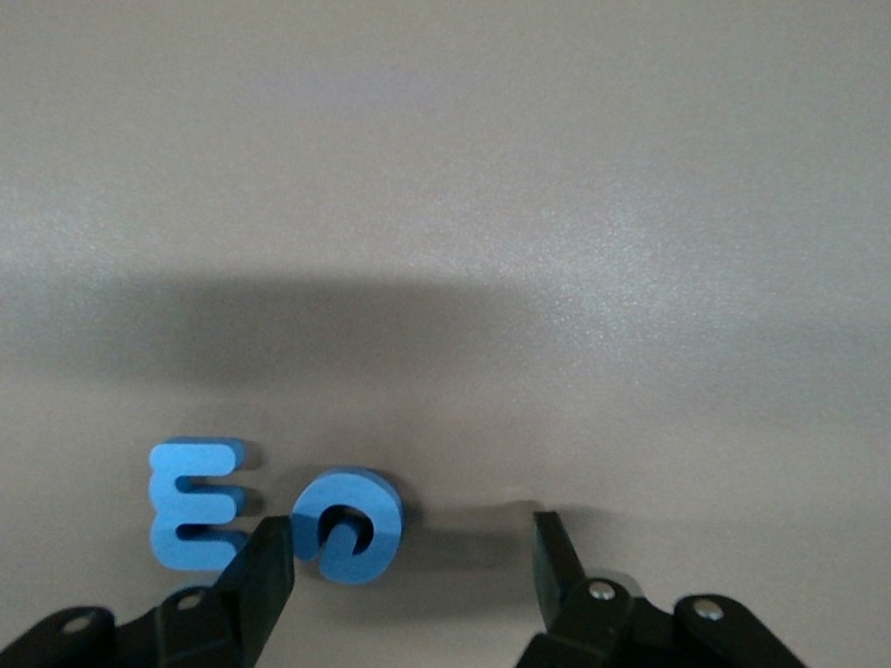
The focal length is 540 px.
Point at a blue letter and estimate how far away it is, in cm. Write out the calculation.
Location: (187, 507)
Edge pixels: (195, 437), (197, 569)
Apparent size = sqrt((197 - 195)^2 + (569 - 437)^2) = 132 px
True size ≈ 3.8 cm
Distance = focal length * true size / apparent size = 540 * 3.8 / 132 = 15.5 cm
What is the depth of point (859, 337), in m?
0.154
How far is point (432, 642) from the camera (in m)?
0.159
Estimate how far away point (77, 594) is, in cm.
15.8
